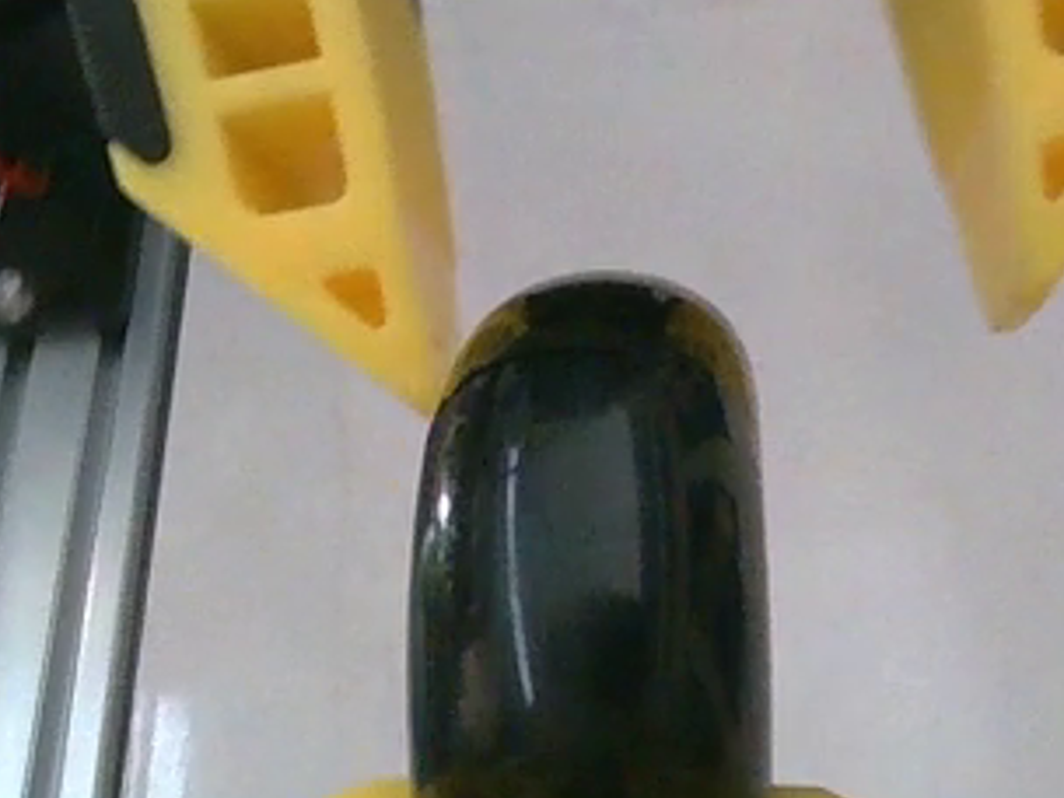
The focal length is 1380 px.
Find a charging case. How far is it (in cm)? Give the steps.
Position in the image: (589, 649)
Edges: (407, 666), (768, 666)
Span in pixels = 768 − 407 = 361 px
Actual span ≈ 1.9 cm
Depth = focal length × actual span / span in pixels = 1380 × 1.9 / 361 = 7.3 cm
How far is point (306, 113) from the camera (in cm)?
12.6
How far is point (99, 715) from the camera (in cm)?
36.4
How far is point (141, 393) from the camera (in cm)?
42.8
